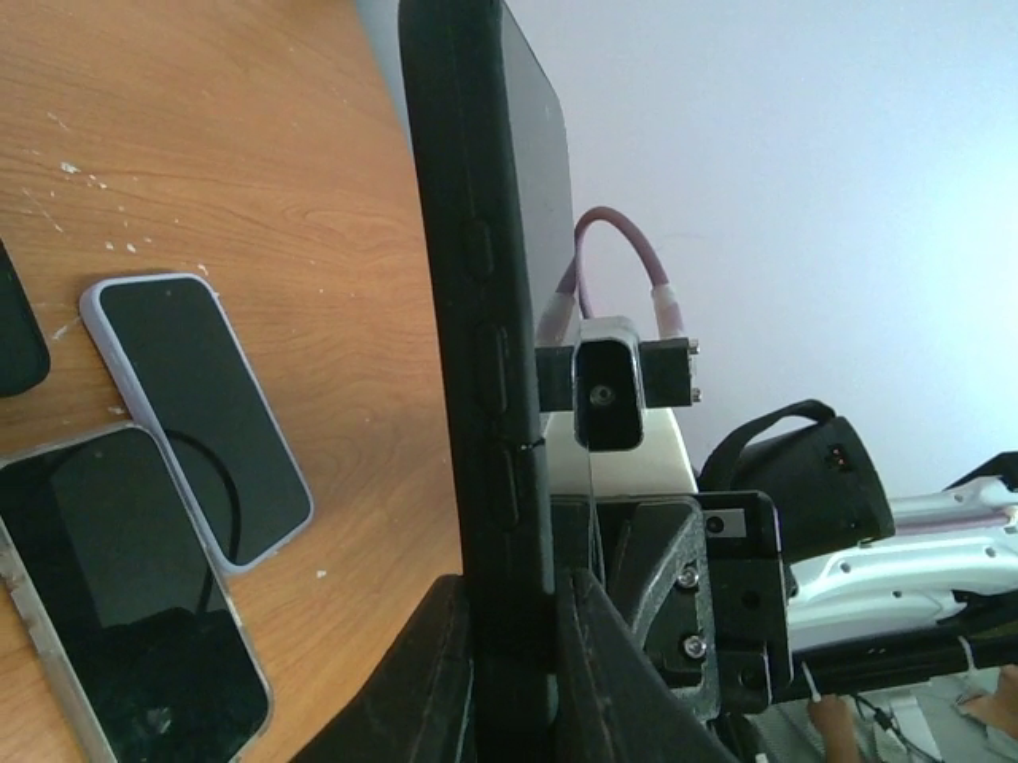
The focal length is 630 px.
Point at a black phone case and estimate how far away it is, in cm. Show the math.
Pixel: (450, 38)
Endpoints: (442, 371), (534, 363)
Size in pixels = √((534 - 442)² + (371 - 363)²) = 92 px
True size ≈ 1.1 cm
Depth = focal length × true size / size in pixels = 630 × 1.1 / 92 = 7.5 cm
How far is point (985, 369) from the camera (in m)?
0.659
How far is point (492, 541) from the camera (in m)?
0.077
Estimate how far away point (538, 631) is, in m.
0.078
